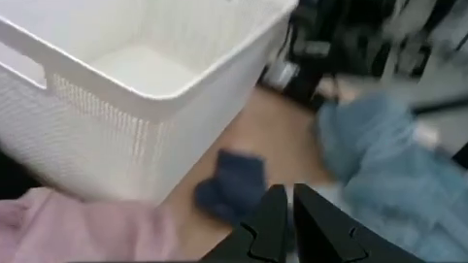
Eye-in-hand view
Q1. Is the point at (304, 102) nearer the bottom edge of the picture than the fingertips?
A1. No.

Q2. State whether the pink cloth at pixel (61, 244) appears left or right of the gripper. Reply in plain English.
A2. Aligning the TCP with the pink cloth at pixel (61, 244) requires a shift to the left.

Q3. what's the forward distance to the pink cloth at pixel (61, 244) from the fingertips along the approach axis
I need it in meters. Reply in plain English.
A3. Counting only the direction the gripper points, the pink cloth at pixel (61, 244) is ahead of the jaw tips by 0.102 m.

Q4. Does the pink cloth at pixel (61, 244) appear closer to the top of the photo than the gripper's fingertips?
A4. No.

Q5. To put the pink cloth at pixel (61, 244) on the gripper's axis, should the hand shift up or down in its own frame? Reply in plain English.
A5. To aim directly at the pink cloth at pixel (61, 244), the end effector must shift, in its own frame, down.

